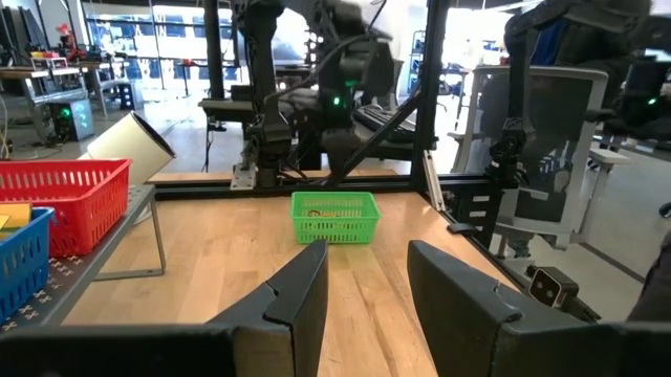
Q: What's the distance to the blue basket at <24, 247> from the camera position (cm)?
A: Measured from the camera, the blue basket at <24, 247> is 23.3 centimeters away.
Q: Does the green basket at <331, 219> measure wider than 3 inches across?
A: Yep
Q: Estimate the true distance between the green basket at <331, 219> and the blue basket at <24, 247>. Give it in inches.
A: Taking depth into account, the green basket at <331, 219> and the blue basket at <24, 247> are 15.6 inches apart.
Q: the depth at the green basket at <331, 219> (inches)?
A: Relative to the camera, the green basket at <331, 219> sits at a depth of 22.4 inches.
